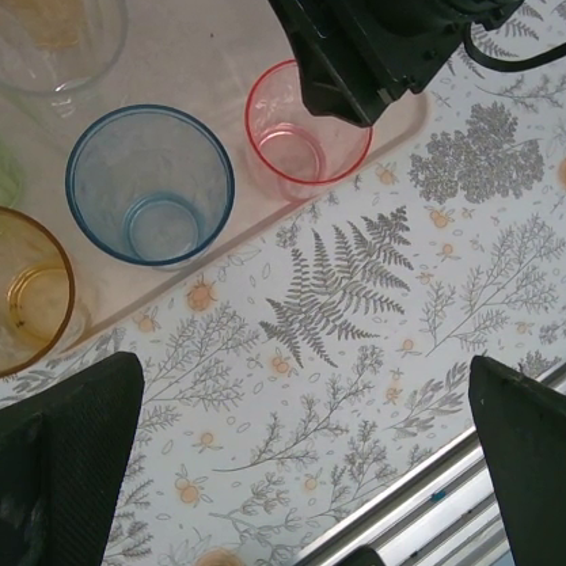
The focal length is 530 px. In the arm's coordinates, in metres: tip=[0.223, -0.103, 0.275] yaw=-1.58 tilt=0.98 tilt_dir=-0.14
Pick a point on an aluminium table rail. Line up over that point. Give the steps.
Aluminium table rail: pixel (464, 506)
Going straight down, the gripper lands at: (240, 354)
Offset right in the image ≈ 0.188 m
Offset up in the image ≈ -0.127 m
Image right, in the arm's axes = (cos(yaw), sin(yaw)) = (cos(-1.58), sin(-1.58)) = (-0.009, -1.000)
Image up, in the arm's axes = (-sin(yaw), cos(yaw)) = (1.000, -0.009)
Move = offset right × image right + offset up × image up = 0.188 × (-0.009, -1.000) + (-0.127) × (1.000, -0.009) = (-0.129, -0.187) m
New position = tip + move = (0.223, -0.103) + (-0.129, -0.187) = (0.094, -0.290) m
Length of the move = √((-0.129)² + (-0.187)²) = 0.227 m
Lined up before the move (within 0.02 m)? 0.227 ≥ 0.02, so no
